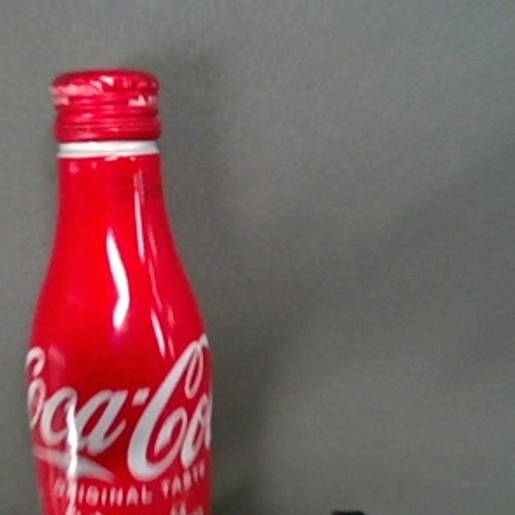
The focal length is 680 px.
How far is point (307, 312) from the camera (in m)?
0.21
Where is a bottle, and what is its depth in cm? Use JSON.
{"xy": [123, 398], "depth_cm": 15.3}
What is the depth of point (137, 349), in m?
0.15
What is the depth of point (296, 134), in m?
0.20
